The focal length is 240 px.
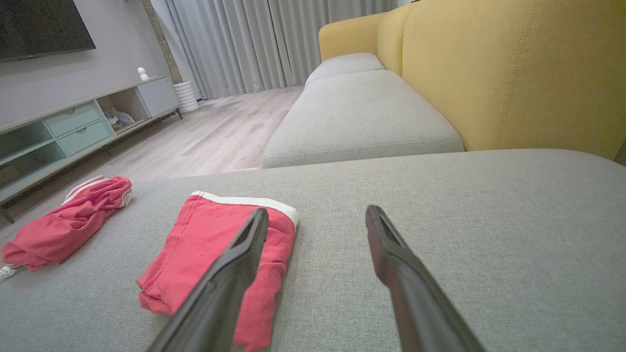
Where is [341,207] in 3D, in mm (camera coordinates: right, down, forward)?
(40, 16, 352)

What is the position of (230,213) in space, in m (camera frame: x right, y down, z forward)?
(-0.107, 0.022, 0.312)

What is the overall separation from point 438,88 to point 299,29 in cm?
312.7

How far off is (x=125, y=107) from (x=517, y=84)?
3161 mm

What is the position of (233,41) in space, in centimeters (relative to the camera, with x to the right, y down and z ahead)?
(-115.2, -222.2, 341.0)

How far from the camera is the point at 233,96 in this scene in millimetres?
3817

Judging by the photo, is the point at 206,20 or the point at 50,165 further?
the point at 206,20

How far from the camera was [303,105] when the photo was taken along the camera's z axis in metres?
0.995

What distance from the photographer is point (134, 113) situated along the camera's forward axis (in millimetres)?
2478

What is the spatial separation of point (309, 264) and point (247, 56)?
398.1 cm

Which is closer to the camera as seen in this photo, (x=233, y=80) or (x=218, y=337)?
(x=218, y=337)

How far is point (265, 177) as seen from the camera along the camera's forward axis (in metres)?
0.493

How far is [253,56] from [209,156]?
2.489m

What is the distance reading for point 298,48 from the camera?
338.6cm

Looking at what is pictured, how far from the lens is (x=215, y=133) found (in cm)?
221.8

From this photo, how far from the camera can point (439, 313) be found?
0.201ft

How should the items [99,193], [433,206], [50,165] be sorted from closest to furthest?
1. [433,206]
2. [99,193]
3. [50,165]

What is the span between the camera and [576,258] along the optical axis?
0.750 ft

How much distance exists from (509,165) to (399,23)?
1465 mm

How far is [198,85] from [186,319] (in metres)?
4.520

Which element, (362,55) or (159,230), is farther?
(362,55)

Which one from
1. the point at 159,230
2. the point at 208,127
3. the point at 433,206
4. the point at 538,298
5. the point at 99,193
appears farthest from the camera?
the point at 208,127

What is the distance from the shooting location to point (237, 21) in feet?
10.712
